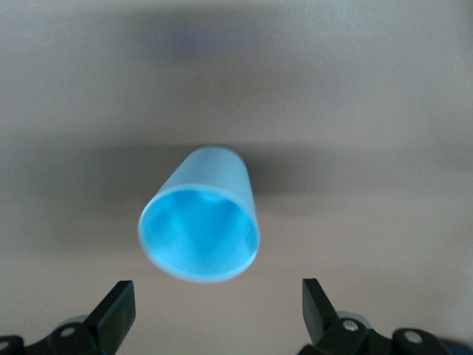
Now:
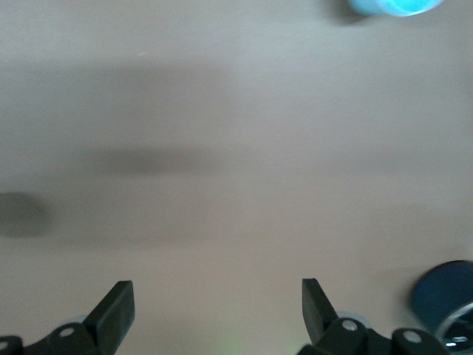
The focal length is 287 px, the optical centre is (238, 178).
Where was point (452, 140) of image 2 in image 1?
[391, 177]
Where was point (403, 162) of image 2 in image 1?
[307, 211]
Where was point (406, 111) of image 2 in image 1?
[294, 132]
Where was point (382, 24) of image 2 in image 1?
out of view
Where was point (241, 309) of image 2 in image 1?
out of view
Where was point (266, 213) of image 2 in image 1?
[115, 273]
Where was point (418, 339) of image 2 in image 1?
on the gripper
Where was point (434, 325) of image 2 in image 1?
out of view
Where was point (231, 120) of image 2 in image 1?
[9, 156]
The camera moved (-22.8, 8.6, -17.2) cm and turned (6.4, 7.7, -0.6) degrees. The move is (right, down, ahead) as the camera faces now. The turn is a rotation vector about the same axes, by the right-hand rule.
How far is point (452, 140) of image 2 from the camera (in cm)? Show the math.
Same point in image 1: (391, 177)
Lens distortion: small
Without the rotation = (391, 177) rotated by (-6.4, -7.7, 0.6) degrees = (345, 210)
Parallax in x = 345 - 452 = -107 px
Pixels from centre = 345 - 238 = 107 px
Depth = (focal length * move right - pixels from centre * move ahead) / parallax = (287 * (-22.8) - 107 * (-17.2)) / (-107) = (-6543.6 - (-1840.4)) / (-107) = -4703.2 / (-107) = 44.0 cm
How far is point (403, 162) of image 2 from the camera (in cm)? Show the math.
Same point in image 1: (307, 211)
Lens distortion: small
Without the rotation = (307, 211) rotated by (-6.4, -7.7, 0.6) degrees = (268, 243)
Parallax in x = 268 - 403 = -135 px
Pixels from centre = 268 - 238 = 30 px
Depth = (focal length * move right - pixels from centre * move ahead) / parallax = (287 * (-22.8) - 30 * (-17.2)) / (-135) = (-6543.6 - (-516)) / (-135) = -6027.6 / (-135) = 44.6 cm
